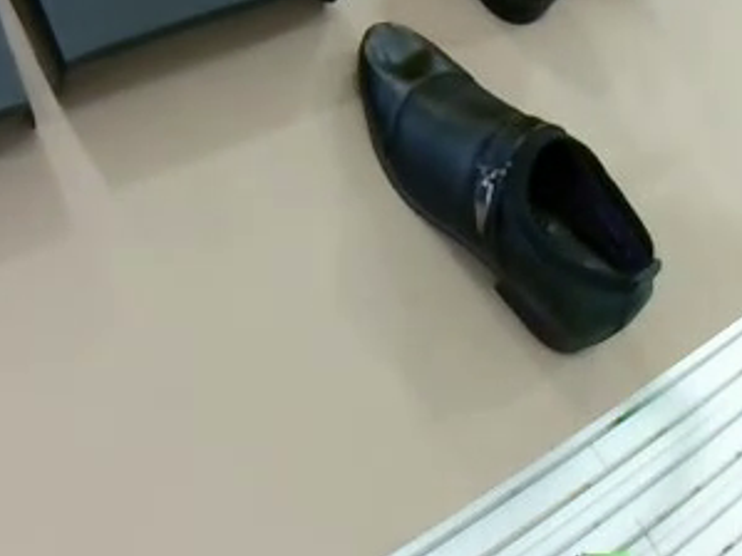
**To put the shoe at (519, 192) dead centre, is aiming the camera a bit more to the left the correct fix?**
No

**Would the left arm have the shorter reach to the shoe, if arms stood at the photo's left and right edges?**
No

